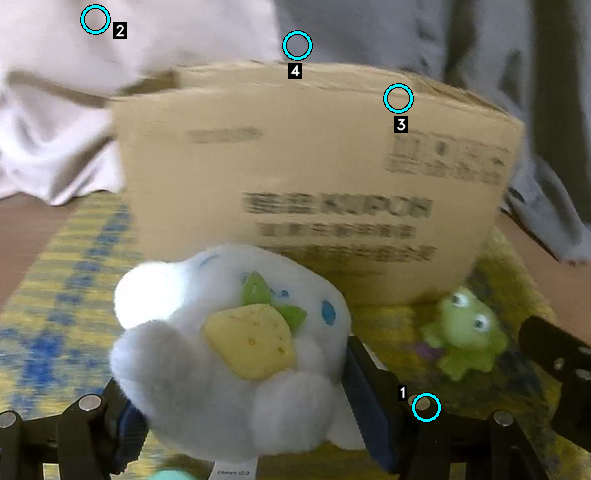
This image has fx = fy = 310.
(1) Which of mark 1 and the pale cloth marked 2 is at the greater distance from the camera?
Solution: The pale cloth marked 2 is further away.
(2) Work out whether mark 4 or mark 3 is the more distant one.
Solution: Farther: mark 4
